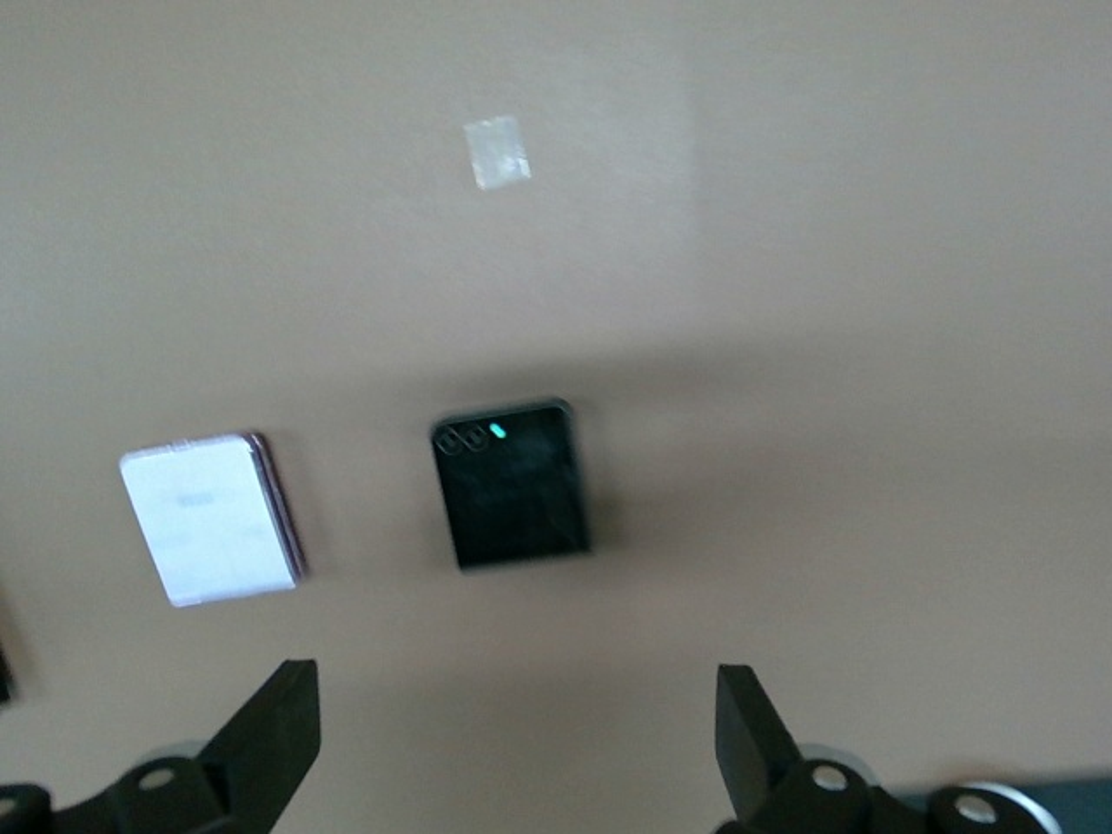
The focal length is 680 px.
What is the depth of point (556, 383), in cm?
34.2
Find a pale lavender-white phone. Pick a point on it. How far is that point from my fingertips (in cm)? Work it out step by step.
Where the fingertips would meet: at (519, 679), depth: about 16.4 cm
Pale lavender-white phone: at (209, 518), depth: about 35.1 cm
Forward = object depth - fingertip depth = 35.1 - 16.4 = 18.7 cm
Right of the fingertips: about -17.4 cm
Down from the fingertips: about -1.3 cm
Straight-line distance = sqrt(forward^2 + right^2 + down^2) = sqrt(18.7^2 + (-17.4)^2 + (-1.3)^2) = 25.6 cm
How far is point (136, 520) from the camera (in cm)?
36.8
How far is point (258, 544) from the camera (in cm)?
35.3
